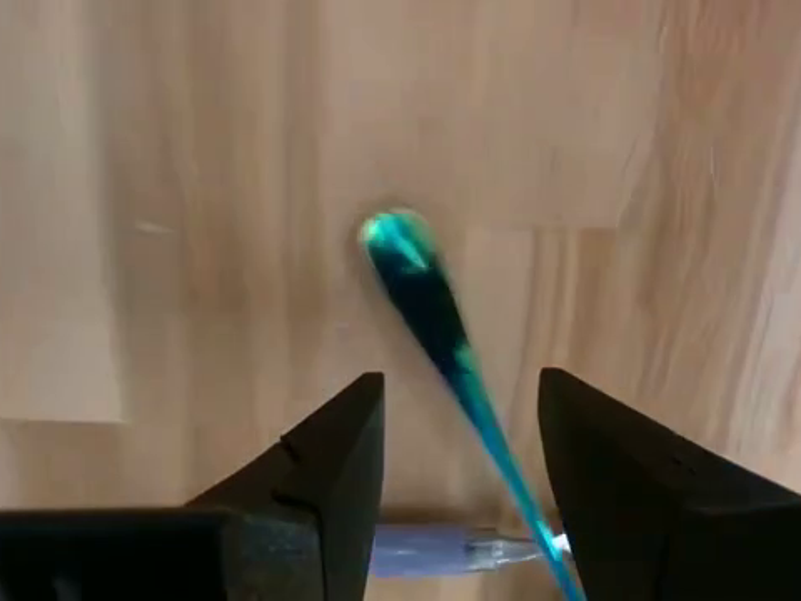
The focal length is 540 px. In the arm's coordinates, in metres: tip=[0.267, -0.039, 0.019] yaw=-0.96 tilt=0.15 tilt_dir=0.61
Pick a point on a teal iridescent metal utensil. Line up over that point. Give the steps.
Teal iridescent metal utensil: pixel (429, 318)
Spot straight below the gripper: (454, 352)
Error right in the picture ≈ -0.006 m
Error up in the picture ≈ 0.008 m
Picture right, in the arm's axes = (cos(yaw), sin(yaw)) = (cos(-0.96), sin(-0.96)) = (0.574, -0.819)
Picture up, in the arm's axes = (-sin(yaw), cos(yaw)) = (0.819, 0.574)
Move = error right × picture right + error up × picture up = -0.006 × (0.574, -0.819) + 0.008 × (0.819, 0.574) = (0.003, 0.010) m
New position = tip + move = (0.267, -0.039) + (0.003, 0.010) = (0.270, -0.029) m
Distance to move = √(0.003² + 0.010²) = 0.010 m
Already lined up (within 0.02 m)? 0.010 < 0.02, so yes
